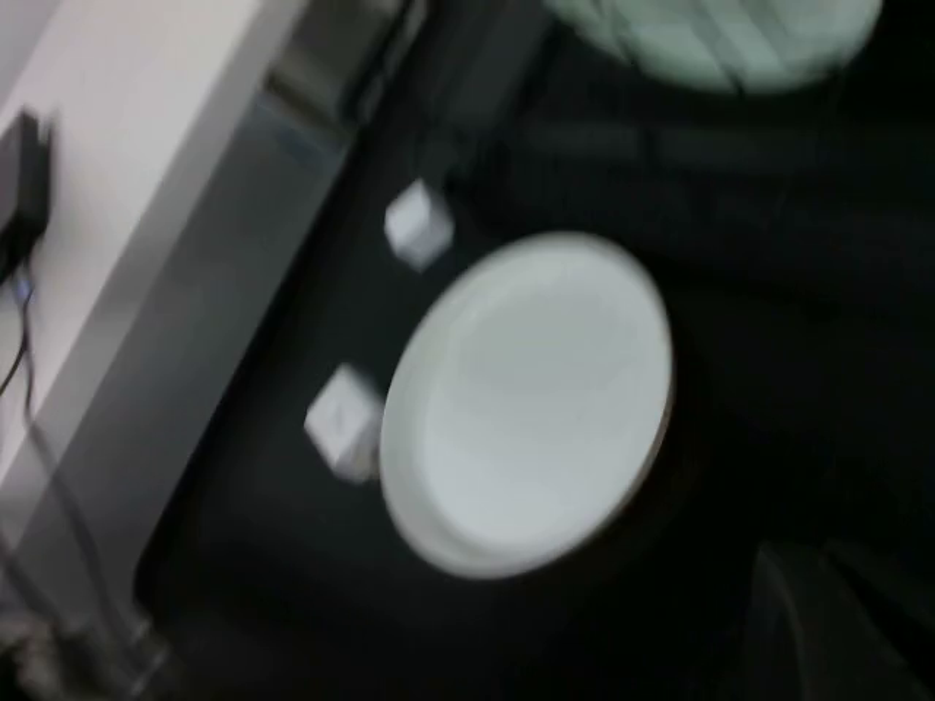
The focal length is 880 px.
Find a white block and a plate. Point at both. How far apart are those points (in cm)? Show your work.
White block: at (420, 225), depth ≈ 58.5 cm
Plate: at (528, 415), depth ≈ 47.3 cm
Difference across the image ≈ 13.6 cm
Depth difference = 58.5 - 47.3 = 11.2 cm
Total distance = √(difference across the image² + depth difference²) = √(13.6² + 11.2²) = 17.6 cm
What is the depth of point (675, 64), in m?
0.49
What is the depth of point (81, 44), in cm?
100.4
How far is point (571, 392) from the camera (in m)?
0.46
